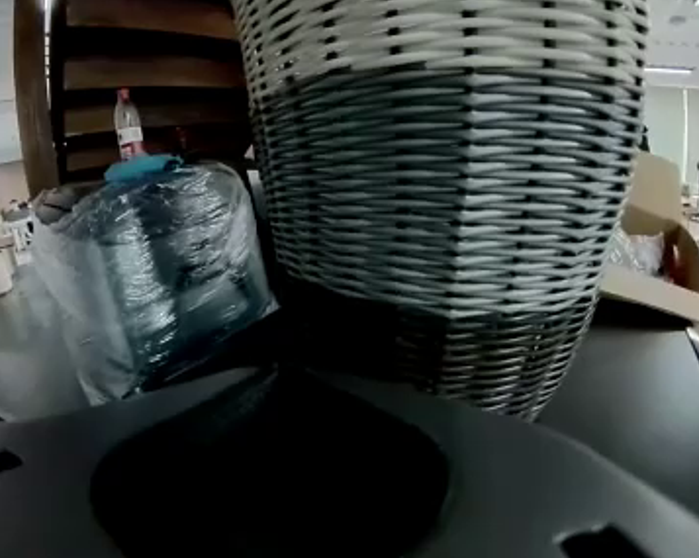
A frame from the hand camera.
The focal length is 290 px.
Prompt: Which of these two is further from the camera: the surface at (x=512, y=310), the surface at (x=357, y=98)?
Response: The surface at (x=512, y=310)

Prompt: How far off is the basket at pixel (x=455, y=104) from whoever took this picture, in centimeters?
Response: 13.3 cm

